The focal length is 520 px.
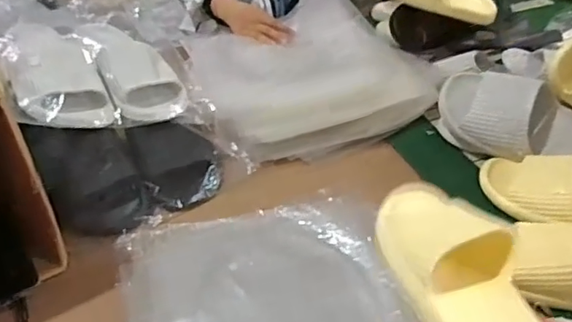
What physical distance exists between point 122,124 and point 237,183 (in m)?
0.181

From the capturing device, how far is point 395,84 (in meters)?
0.871

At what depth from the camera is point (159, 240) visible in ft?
2.330

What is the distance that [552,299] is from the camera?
21.51 inches

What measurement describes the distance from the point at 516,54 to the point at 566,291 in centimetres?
45.6

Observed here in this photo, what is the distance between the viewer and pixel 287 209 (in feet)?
2.420

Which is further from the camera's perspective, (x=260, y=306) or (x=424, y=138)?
(x=424, y=138)

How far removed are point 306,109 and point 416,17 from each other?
0.337 metres

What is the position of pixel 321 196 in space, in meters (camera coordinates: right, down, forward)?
(0.052, 0.051, 0.755)

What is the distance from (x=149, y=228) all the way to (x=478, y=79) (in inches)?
20.95

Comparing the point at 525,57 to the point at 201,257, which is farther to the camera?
the point at 525,57

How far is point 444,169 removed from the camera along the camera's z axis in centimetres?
80.1

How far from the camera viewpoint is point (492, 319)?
1.457ft

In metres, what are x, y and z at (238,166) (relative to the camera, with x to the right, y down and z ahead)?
(-0.071, 0.008, 0.809)

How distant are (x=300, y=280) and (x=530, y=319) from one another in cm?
27.9

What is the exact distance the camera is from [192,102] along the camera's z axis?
0.822 metres

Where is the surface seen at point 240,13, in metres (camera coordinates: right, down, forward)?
(-0.101, -0.331, 1.199)

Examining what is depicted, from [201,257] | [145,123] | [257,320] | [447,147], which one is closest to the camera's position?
[257,320]

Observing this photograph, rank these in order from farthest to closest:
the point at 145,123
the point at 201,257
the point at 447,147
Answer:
the point at 447,147
the point at 145,123
the point at 201,257

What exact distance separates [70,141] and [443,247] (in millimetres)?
512

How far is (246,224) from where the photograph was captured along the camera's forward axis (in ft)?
2.375

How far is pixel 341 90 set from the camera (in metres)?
0.872

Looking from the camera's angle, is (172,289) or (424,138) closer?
(172,289)
